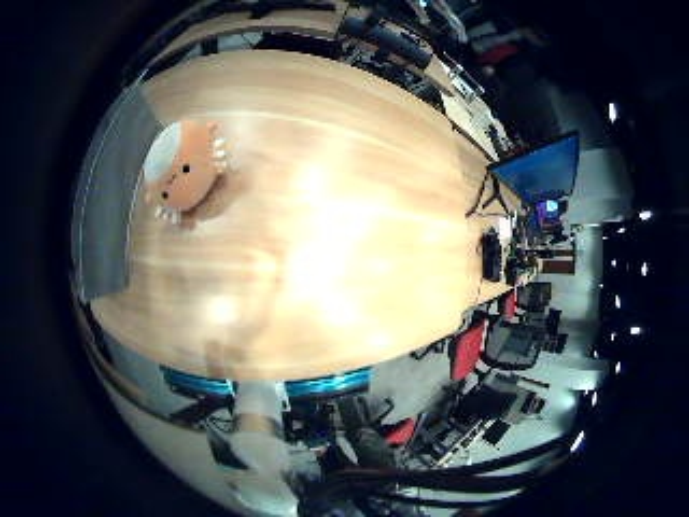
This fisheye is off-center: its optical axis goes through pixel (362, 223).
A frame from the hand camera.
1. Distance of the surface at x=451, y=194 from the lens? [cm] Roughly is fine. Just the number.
42
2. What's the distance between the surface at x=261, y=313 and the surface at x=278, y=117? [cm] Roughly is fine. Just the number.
34
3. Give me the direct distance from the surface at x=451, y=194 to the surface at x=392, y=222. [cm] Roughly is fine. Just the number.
24
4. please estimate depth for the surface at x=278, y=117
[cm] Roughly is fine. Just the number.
24
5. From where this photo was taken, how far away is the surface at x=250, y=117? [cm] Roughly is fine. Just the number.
22
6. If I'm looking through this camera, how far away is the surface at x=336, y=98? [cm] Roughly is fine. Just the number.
29
